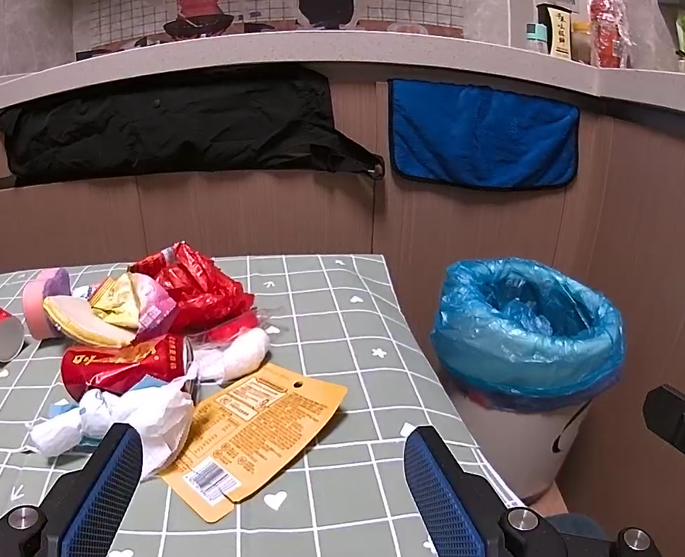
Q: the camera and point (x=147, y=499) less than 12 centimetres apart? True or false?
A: false
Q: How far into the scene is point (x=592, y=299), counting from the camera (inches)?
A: 21.1
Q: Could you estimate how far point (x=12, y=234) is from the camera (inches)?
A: 30.6
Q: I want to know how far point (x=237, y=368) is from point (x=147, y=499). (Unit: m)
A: 0.139
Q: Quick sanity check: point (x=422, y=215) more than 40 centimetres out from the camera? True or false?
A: true
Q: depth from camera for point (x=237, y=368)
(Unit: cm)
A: 35.3
